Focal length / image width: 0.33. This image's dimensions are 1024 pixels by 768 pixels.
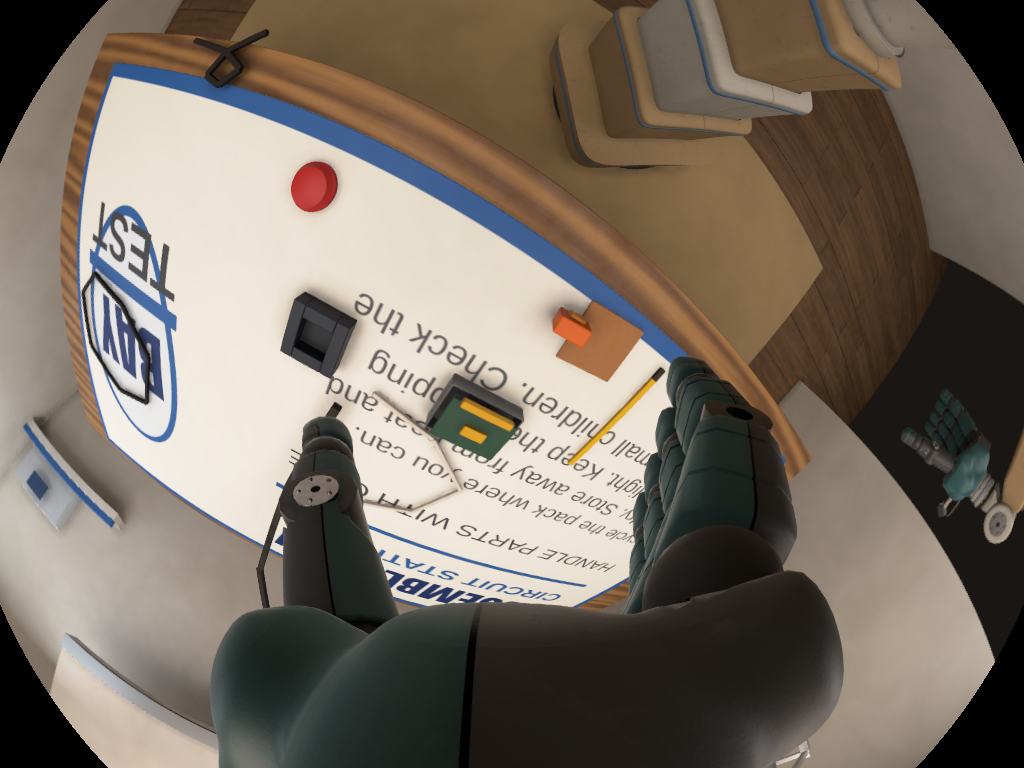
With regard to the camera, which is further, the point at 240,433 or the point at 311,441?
the point at 240,433

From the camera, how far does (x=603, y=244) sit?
0.389 meters

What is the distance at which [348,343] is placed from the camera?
43.6 centimetres

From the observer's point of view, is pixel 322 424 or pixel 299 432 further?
pixel 299 432

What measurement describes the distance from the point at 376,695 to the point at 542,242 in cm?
41.6

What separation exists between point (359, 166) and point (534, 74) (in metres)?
0.942

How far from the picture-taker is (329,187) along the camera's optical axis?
31.0cm

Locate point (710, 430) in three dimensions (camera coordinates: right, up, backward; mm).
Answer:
(53, -12, -78)

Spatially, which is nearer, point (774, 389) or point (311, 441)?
point (311, 441)

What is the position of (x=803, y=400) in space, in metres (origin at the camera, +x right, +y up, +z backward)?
(1.736, -0.098, -1.470)

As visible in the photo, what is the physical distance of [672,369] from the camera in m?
0.151

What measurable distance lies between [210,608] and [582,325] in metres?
2.031

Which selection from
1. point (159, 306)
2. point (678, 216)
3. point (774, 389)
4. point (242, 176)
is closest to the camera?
point (242, 176)

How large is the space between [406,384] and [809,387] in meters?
2.364

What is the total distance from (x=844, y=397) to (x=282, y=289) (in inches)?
124.18

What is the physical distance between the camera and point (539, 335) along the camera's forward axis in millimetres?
448

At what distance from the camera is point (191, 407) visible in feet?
1.566

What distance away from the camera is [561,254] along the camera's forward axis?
390mm

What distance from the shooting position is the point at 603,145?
78.3cm

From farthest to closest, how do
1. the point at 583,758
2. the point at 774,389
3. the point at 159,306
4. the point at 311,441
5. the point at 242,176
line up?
the point at 774,389 > the point at 159,306 > the point at 242,176 > the point at 311,441 > the point at 583,758

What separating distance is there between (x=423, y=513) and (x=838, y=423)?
2.044m

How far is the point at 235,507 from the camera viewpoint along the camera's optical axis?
65.7 cm

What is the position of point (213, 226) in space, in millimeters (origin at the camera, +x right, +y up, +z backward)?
(-435, 230, -313)
